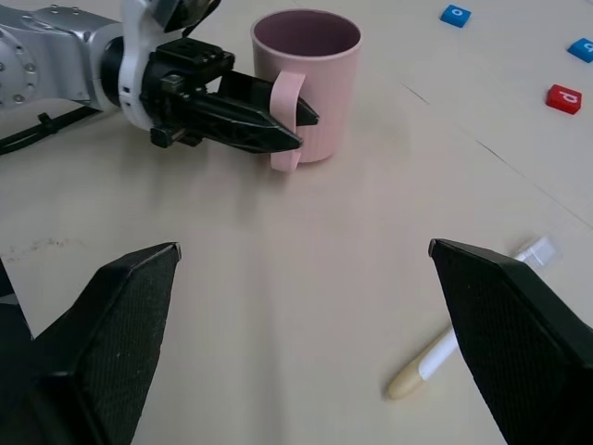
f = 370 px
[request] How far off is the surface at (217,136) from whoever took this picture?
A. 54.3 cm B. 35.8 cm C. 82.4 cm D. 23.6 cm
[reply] D
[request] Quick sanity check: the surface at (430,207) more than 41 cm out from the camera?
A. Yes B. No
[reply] B
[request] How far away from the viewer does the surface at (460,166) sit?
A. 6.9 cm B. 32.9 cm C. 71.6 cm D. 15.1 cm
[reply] B
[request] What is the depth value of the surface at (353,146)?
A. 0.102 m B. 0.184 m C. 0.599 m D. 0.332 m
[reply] D
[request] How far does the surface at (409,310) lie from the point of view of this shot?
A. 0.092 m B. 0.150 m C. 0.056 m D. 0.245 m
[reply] D
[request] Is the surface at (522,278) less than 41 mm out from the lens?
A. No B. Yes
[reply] A
